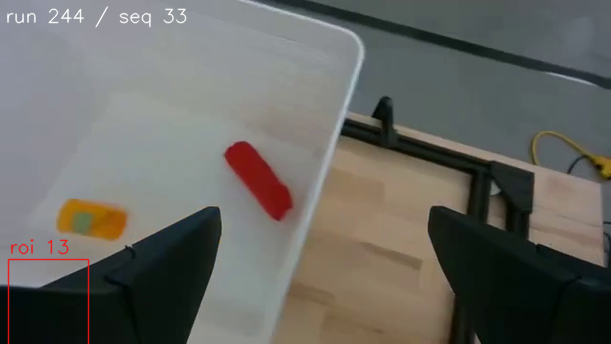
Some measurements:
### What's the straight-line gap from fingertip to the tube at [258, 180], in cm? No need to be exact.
Estimated at 29 centimeters.

